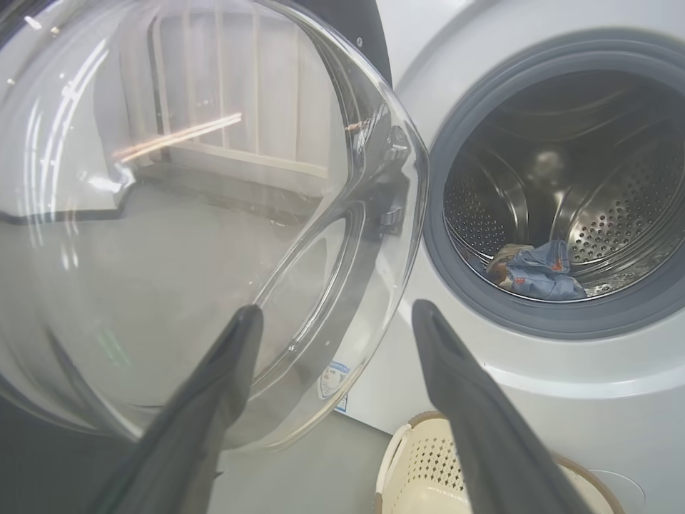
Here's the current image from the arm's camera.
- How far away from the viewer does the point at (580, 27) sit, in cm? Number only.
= 34
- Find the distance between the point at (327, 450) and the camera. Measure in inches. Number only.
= 23
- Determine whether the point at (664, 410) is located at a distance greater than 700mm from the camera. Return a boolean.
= False
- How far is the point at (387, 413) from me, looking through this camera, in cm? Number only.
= 62
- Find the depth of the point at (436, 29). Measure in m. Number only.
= 0.39
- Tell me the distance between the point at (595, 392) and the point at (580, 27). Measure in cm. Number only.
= 43
